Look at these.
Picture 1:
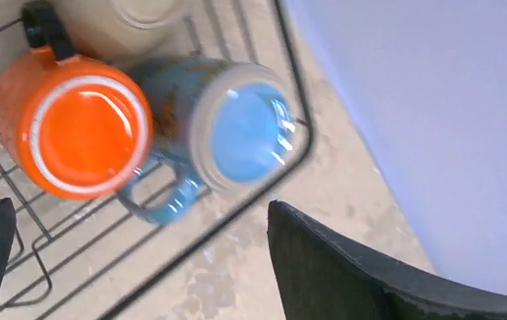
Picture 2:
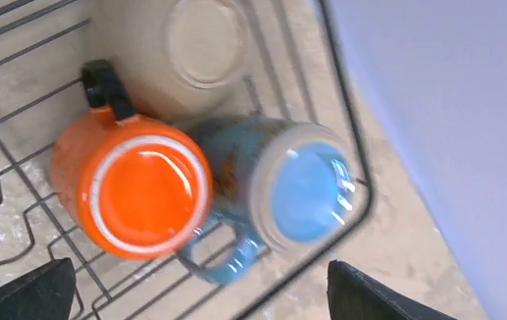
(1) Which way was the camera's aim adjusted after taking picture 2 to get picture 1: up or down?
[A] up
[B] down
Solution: B
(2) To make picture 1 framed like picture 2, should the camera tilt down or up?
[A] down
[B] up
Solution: B
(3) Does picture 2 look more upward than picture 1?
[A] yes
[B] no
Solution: A
